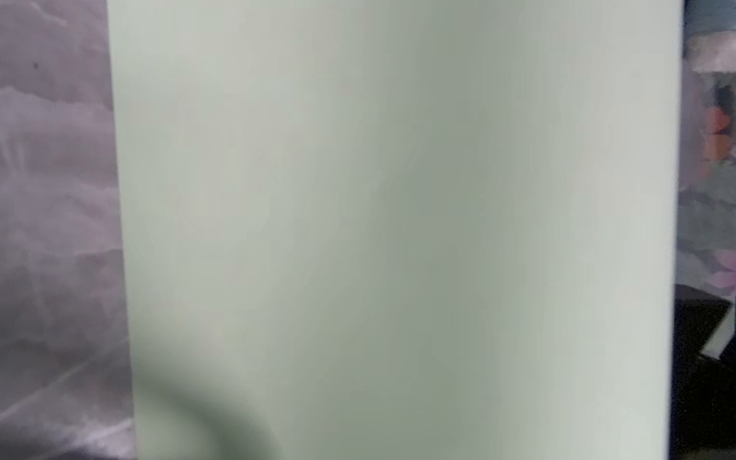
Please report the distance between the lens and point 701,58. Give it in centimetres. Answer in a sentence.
Its depth is about 37.7 cm.
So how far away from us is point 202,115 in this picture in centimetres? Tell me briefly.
8.1 cm, roughly.
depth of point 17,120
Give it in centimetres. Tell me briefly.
Maybe 6.2 cm.
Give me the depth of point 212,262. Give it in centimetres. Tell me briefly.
8.7 cm from the camera.
